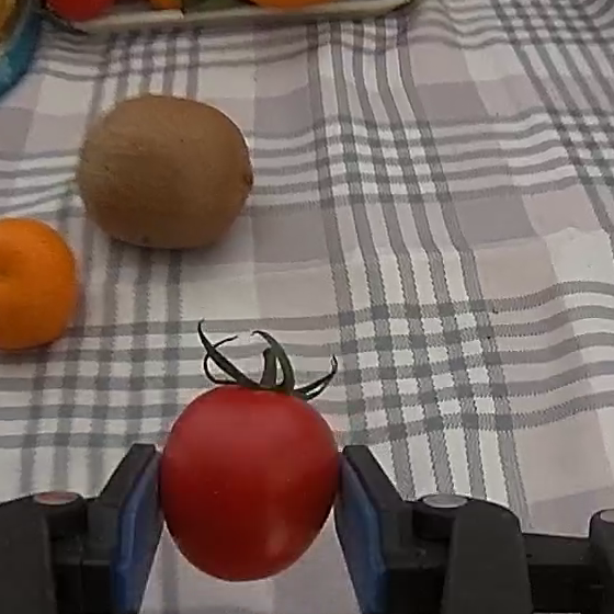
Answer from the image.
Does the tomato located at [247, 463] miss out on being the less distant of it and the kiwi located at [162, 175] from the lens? no
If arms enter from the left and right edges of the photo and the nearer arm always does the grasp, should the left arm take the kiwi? yes
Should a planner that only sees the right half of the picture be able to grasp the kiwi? no
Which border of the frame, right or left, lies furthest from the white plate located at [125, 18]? right
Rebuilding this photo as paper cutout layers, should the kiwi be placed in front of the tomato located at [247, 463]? no
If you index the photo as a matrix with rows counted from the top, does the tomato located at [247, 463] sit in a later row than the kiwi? yes
